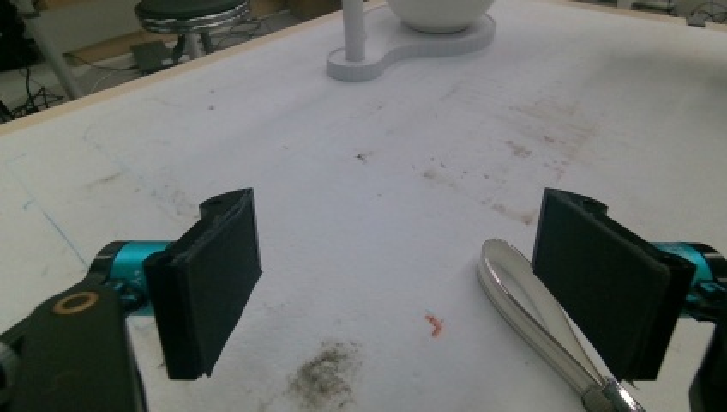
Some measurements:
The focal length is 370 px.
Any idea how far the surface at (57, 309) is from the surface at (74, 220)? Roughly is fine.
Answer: I'd say 8 inches.
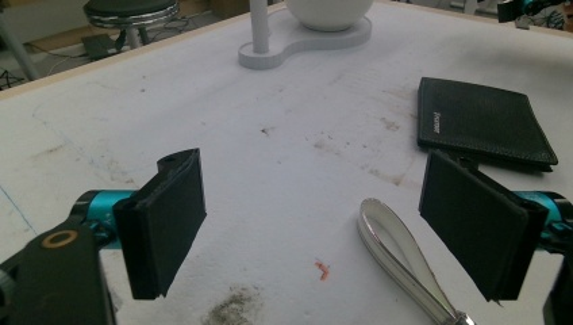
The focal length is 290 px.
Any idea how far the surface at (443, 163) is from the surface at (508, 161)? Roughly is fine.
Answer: I'd say 7 inches.
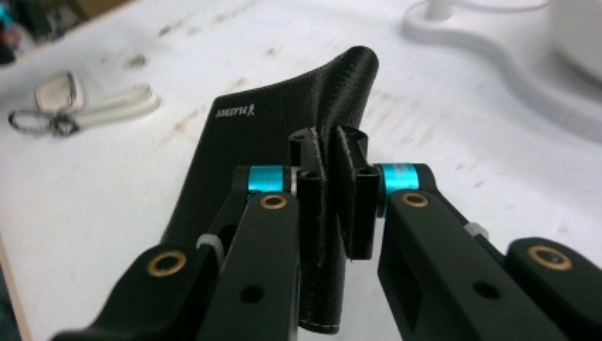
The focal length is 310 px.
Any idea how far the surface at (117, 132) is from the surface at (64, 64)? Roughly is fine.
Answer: I'd say 8 inches.
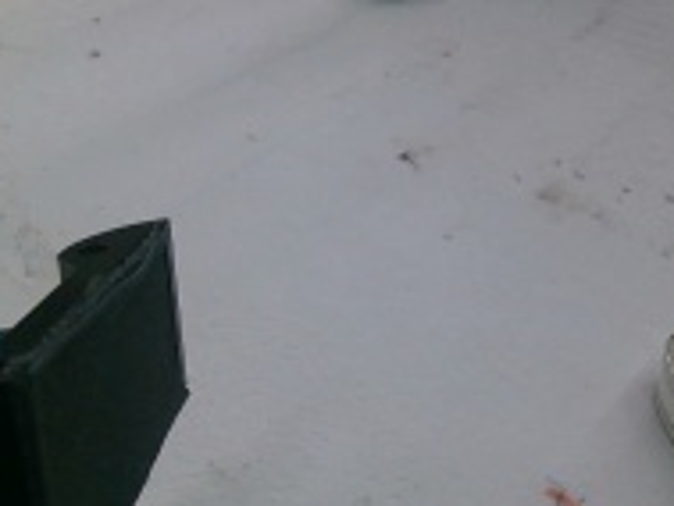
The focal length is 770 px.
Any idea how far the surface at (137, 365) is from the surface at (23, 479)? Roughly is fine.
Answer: I'd say 1 inch.
